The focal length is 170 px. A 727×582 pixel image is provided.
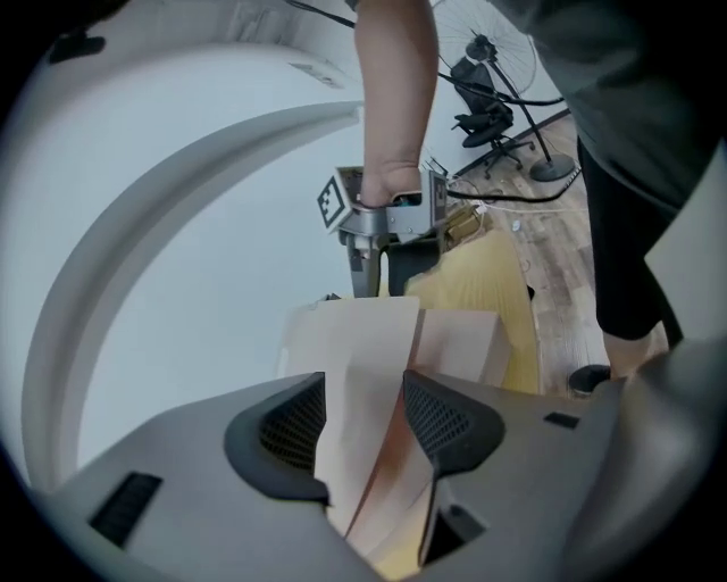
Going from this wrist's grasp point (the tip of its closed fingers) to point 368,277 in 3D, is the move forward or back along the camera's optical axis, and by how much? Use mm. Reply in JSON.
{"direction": "forward", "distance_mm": 100}

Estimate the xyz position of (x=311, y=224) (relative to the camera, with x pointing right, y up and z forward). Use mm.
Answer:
(-238, 290, 723)

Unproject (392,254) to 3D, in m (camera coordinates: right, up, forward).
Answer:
(0.041, 0.053, 0.253)

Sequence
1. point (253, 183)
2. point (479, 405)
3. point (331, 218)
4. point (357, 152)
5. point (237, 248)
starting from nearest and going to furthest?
point (479, 405) < point (331, 218) < point (237, 248) < point (253, 183) < point (357, 152)

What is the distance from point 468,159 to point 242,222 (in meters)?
2.702

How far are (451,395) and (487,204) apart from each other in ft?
6.046

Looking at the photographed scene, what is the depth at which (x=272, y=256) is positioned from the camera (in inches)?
23.12

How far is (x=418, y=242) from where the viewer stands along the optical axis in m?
0.229

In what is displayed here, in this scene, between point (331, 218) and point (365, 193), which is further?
point (331, 218)

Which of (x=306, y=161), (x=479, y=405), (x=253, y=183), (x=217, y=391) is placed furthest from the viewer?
(x=306, y=161)

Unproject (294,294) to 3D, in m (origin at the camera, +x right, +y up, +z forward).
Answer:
(-0.259, -0.022, 0.605)

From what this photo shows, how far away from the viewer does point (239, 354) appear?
1.472 feet

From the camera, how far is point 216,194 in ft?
1.615

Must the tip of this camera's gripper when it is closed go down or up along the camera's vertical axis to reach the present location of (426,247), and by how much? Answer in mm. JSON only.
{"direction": "up", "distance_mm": 112}

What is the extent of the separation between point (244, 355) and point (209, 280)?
0.879 ft

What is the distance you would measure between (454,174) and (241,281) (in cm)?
280.5

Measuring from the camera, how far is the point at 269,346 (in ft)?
1.671

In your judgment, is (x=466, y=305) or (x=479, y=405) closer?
(x=479, y=405)

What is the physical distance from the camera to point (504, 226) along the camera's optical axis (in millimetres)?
1094

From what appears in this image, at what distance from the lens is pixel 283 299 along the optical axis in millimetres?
577

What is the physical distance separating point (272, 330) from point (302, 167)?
0.823m

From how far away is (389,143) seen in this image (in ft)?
0.502

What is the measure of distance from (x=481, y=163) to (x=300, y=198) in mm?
2434

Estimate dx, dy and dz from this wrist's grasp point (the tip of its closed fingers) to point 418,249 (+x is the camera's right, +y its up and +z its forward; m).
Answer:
(0.069, 0.110, 0.126)

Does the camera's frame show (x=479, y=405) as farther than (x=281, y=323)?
No

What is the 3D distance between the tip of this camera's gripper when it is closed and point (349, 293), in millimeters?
640

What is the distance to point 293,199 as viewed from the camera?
69.6 cm
